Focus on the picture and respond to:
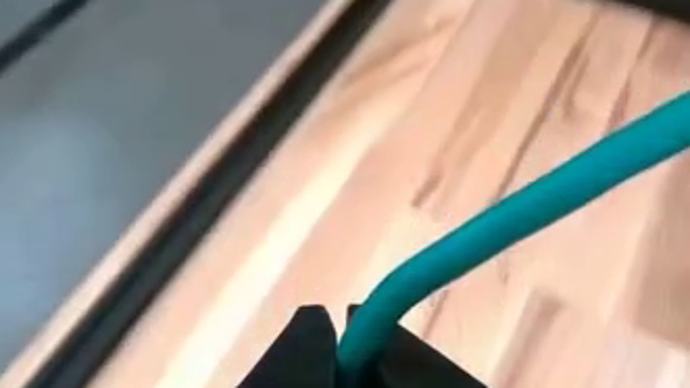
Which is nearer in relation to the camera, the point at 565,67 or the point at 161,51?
the point at 565,67

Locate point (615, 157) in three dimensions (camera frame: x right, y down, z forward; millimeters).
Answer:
(28, -4, 75)

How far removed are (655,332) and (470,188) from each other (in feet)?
0.440

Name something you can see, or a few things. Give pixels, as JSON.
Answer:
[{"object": "cord", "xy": [586, 172]}]

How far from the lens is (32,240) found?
1.311m

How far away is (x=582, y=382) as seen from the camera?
37.6 cm

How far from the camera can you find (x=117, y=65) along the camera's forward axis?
163.3 centimetres

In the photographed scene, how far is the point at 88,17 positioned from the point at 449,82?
1.491 metres

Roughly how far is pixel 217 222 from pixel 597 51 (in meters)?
0.318

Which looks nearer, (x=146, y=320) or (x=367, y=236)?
(x=146, y=320)

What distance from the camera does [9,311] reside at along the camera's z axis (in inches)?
47.81

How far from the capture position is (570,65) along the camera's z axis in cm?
52.6

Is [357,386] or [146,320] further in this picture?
[146,320]

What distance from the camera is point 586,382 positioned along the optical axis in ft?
1.235

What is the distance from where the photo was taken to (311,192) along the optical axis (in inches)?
17.24

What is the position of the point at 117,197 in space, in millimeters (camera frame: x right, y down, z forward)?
(-487, 7, 1397)

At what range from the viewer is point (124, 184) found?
55.80 inches

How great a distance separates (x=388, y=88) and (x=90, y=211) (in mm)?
1044
